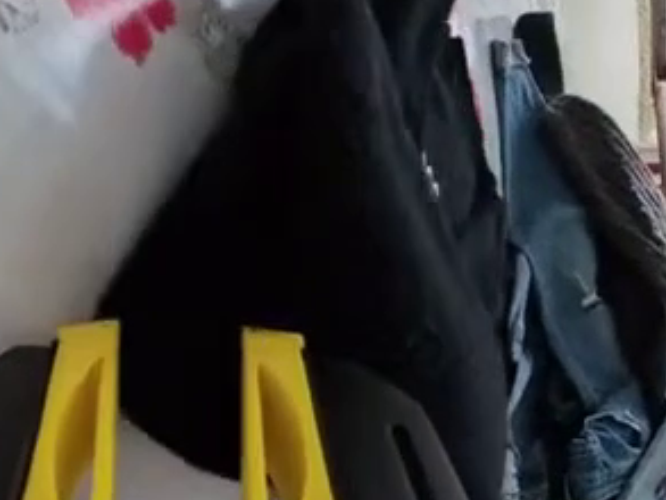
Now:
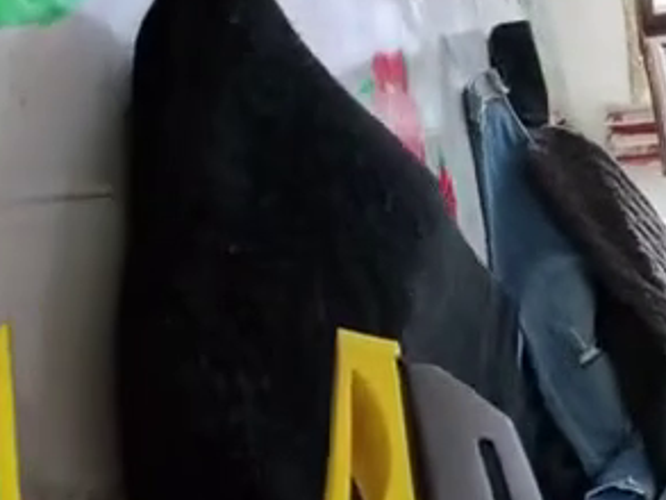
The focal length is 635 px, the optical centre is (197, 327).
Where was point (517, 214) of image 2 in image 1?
[530, 166]
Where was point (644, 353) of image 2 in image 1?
[643, 304]
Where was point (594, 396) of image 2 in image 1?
[593, 339]
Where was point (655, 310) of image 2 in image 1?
[655, 264]
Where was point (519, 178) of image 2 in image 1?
[533, 136]
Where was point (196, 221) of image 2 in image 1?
moved
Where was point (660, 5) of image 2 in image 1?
out of view
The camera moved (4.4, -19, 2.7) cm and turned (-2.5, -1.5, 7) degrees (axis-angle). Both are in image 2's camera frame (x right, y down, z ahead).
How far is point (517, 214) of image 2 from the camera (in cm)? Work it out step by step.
Match in image 1: (530, 166)
Lens distortion: too large to triangulate
Depth by eye ~ 83.3 cm
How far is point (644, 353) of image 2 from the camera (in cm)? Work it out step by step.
Match in image 1: (643, 304)
Lens distortion: too large to triangulate
Depth by eye ~ 76.7 cm
